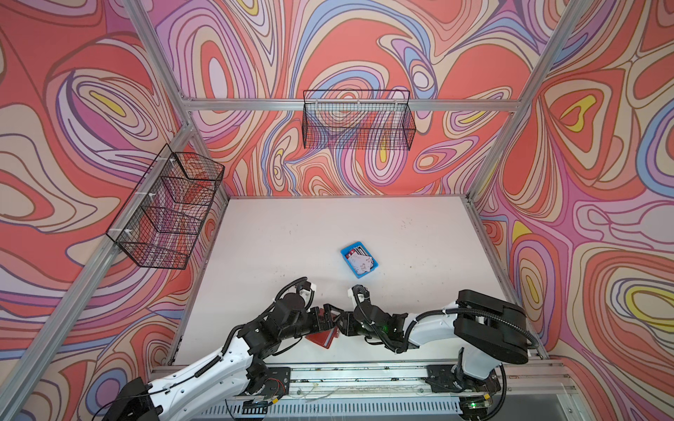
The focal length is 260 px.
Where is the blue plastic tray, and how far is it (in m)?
(344, 252), 1.008 m
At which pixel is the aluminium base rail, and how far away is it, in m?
(329, 392), 0.734 m
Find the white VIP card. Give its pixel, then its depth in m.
(362, 264), 0.955 m
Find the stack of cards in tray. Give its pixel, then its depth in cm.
(358, 252), 99.3 cm
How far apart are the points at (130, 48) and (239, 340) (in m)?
0.837
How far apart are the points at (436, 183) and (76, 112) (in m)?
1.251
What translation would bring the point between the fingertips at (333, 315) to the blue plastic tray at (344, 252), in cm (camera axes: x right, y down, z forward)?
3.8, -16.7, 22.5
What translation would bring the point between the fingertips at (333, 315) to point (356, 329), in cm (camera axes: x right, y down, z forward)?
6.8, 2.6, -3.6
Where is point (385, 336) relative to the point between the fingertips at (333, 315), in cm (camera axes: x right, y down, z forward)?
13.6, 0.9, -12.4
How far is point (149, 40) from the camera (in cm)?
75.7
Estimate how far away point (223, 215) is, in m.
1.196
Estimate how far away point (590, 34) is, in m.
0.697
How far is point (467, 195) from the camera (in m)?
1.285
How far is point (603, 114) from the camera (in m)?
0.648
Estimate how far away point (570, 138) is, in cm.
74.9
